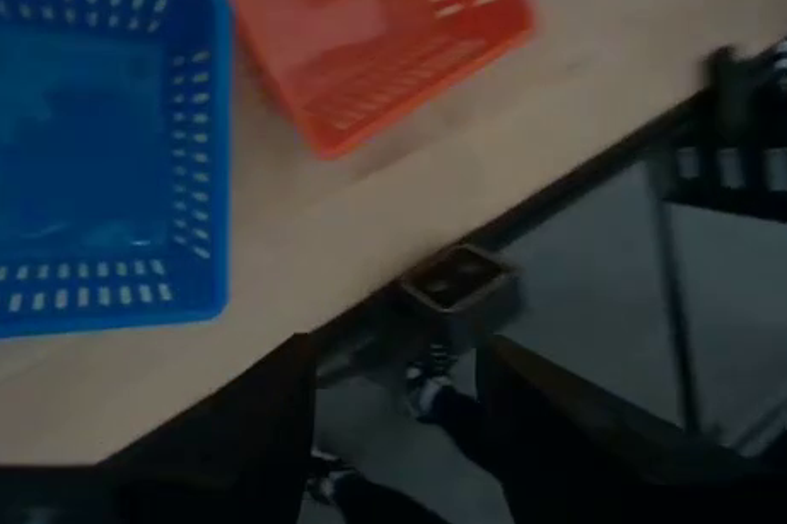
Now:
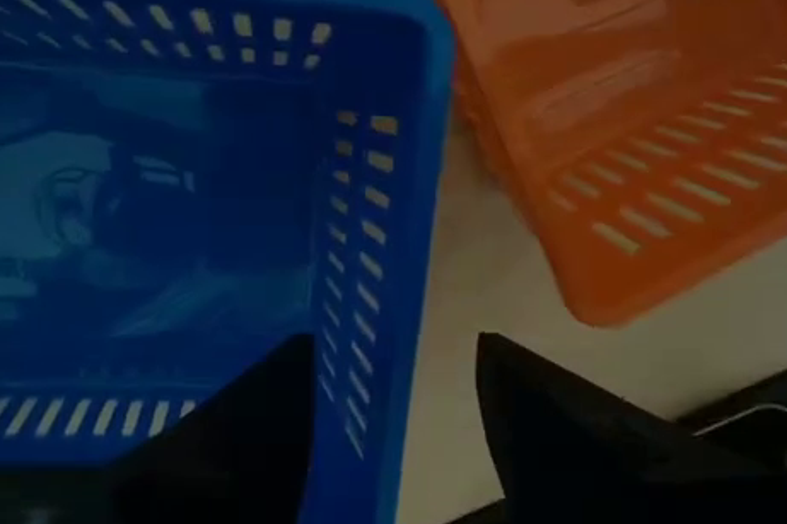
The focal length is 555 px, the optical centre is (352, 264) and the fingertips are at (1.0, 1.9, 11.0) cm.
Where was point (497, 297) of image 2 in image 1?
[285, 177]
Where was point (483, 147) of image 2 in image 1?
[265, 84]
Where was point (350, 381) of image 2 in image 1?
[194, 233]
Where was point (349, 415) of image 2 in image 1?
[194, 254]
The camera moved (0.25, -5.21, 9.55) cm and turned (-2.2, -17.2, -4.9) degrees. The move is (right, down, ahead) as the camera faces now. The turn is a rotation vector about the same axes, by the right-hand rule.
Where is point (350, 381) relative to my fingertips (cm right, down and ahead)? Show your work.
Match in image 1: (194, 233)
Lens distortion: small
Corrected for the turn = (194, 233) rotated by (2.2, 17.2, 4.9) degrees = (368, 207)
Parallax in y = 207 - 381 = -174 px
Pixels from centre = 207 - 264 = -57 px
Depth = (focal length * move down - pixels from centre * move ahead) / parallax = (555 * (-5.21) - (-57) * 9.55) / (-174) = (-2891.55 - (-544.35)) / (-174) = -2347.2 / (-174) = 13.5 cm
Right of the camera = (x - centre x) * depth / focal length = (350 - 352) * 13.5 / 555 = 0.0 cm
Down from the camera = (y - centre y) * depth / focal length = (381 - 264) * 13.5 / 555 = 2.8 cm
Offset = (right, down, depth) - fingertips = (0.0, 2.8, 13.5) - (1.0, 1.9, 11.0) = (-1.0, 0.9, 2.5) cm
Would the fingertips close on that exact spot? no
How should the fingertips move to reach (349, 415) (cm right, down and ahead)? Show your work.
Match in image 1: (194, 254)
Lens distortion: small
Corrected for the turn = (194, 254) rotated by (2.2, 17.2, 4.9) degrees = (367, 227)
Parallax in y = 227 - 415 = -188 px
Pixels from centre = 227 - 264 = -37 px
Depth = (focal length * move down - pixels from centre * move ahead) / parallax = (555 * (-5.21) - (-37) * 9.55) / (-188) = (-2891.55 - (-353.35)) / (-188) = -2538.2 / (-188) = 13.5 cm
Right of the camera = (x - centre x) * depth / focal length = (349 - 352) * 13.5 / 555 = -0.1 cm
Down from the camera = (y - centre y) * depth / focal length = (415 - 264) * 13.5 / 555 = 3.7 cm
Offset = (right, down, depth) - fingertips = (-0.1, 3.7, 13.5) - (1.0, 1.9, 11.0) = (-1.1, 1.8, 2.5) cm
Would the fingertips close on that exact spot? no
